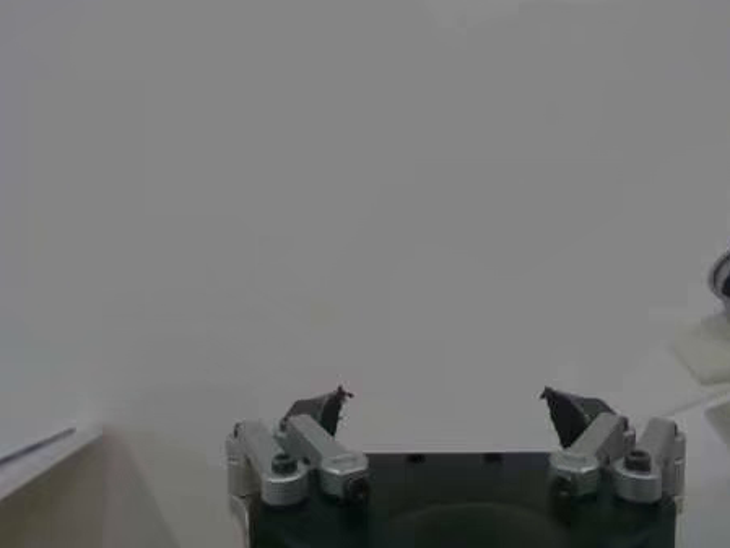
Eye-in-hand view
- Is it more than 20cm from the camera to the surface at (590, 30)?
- Yep
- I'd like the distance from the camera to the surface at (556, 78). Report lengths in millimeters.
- Depth: 583mm.
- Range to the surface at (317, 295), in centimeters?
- The surface at (317, 295) sits about 65.4cm away.
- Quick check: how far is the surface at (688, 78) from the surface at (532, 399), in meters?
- The distance is about 0.410m.
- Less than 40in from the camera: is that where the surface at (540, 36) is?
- Yep
